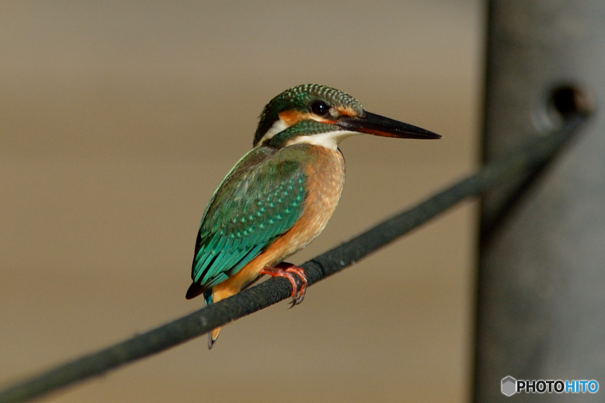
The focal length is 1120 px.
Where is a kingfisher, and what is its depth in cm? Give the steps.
Position in the image: (282, 191)
Endpoints: (209, 347), (351, 97)
Size in the image = √((351 − 209)² + (347 − 97)²) = 288 px
Real size ≈ 13.0 cm
Depth = focal length × real size / size in the image = 1120 × 13.0 / 288 = 50.6 cm
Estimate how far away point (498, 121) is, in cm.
54.0
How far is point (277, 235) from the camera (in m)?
0.507
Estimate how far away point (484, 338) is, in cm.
53.7
